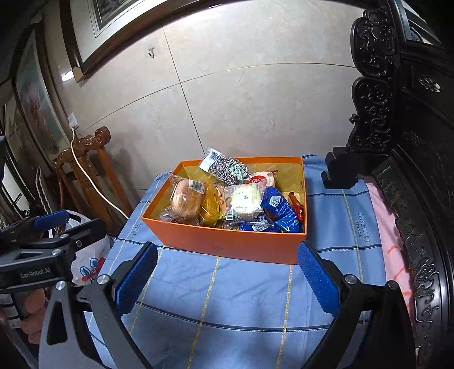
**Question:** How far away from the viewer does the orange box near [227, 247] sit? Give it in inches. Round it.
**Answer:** 12 in.

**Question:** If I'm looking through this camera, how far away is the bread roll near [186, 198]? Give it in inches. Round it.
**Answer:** 12 in.

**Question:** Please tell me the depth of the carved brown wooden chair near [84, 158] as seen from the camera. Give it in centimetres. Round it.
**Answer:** 54 cm.

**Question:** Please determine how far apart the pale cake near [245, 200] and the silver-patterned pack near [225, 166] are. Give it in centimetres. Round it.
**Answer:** 14 cm.

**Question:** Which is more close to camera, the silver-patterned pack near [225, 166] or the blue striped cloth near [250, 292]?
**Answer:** The blue striped cloth.

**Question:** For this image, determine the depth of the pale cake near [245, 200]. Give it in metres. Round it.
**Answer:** 0.29 m.

